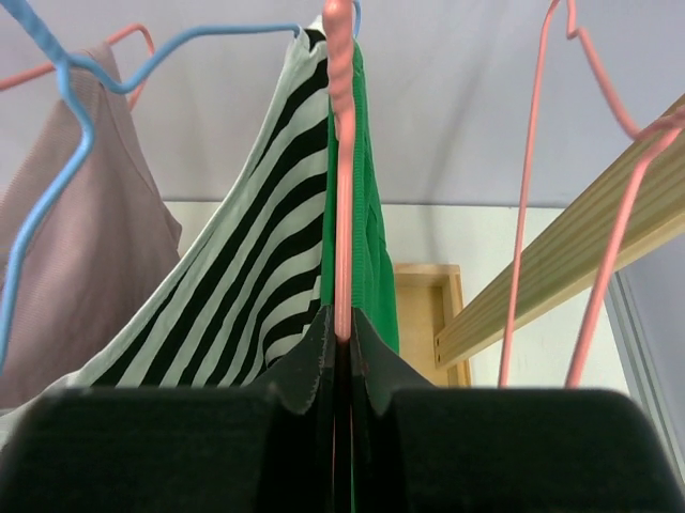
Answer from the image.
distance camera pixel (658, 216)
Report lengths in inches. 7.2
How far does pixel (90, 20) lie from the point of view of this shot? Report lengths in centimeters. 39.9
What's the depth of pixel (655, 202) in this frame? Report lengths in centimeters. 18.6
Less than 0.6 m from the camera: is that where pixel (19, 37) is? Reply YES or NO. YES
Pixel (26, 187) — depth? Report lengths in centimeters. 22.6
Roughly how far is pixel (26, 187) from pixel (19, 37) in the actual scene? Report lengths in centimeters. 30.5
